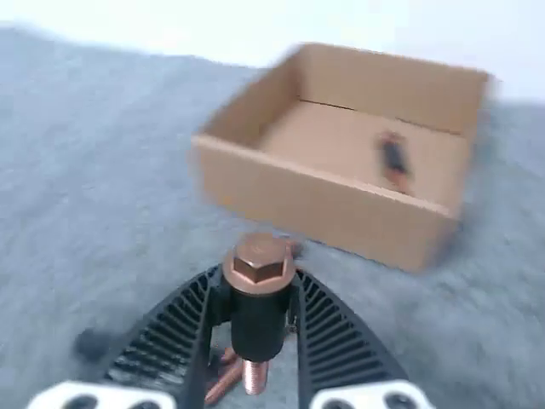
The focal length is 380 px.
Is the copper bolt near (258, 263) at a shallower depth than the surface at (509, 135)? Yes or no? yes
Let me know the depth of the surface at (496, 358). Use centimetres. 22.8 centimetres
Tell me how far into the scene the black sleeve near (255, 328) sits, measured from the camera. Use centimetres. 12.2 centimetres
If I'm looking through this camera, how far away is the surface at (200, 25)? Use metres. 0.498 metres
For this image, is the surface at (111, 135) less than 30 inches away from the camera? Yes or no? yes
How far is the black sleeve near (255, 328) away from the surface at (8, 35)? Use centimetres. 71.4 centimetres
